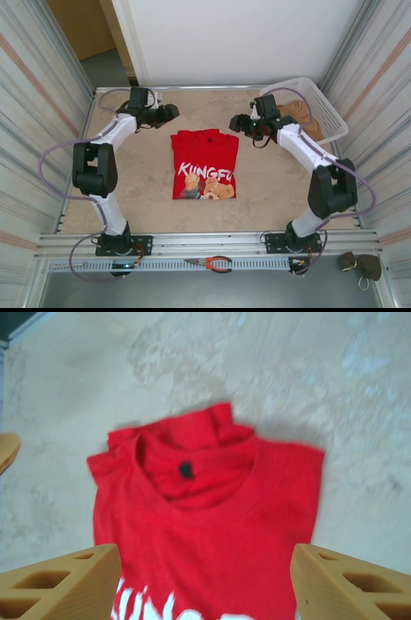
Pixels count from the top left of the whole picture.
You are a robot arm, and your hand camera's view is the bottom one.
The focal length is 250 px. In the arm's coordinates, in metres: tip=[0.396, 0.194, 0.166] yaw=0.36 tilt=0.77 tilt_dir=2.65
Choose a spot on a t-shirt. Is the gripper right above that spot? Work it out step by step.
T-shirt: at (212, 524)
Going straight down, the gripper lands at: (297, 516)
Gap right in the picture: about -0.079 m
Gap up in the picture: about -0.011 m
Picture right, in the arm's axes = (cos(yaw), sin(yaw)) = (cos(0.36), sin(0.36)) = (0.936, 0.352)
Picture up, in the arm's axes = (-sin(yaw), cos(yaw)) = (-0.352, 0.936)
Move = gap right * picture right + gap up * picture up = -0.079 * (0.936, 0.352) + (-0.011) * (-0.352, 0.936) = (-0.070, -0.038) m
New position = tip + move = (0.396, 0.194) + (-0.070, -0.038) = (0.326, 0.156) m
Distance to move = sqrt((-0.070)^2 + (-0.038)^2) = 0.080 m
Lined up (within 0.02 m)? 0.080 >= 0.02, so no
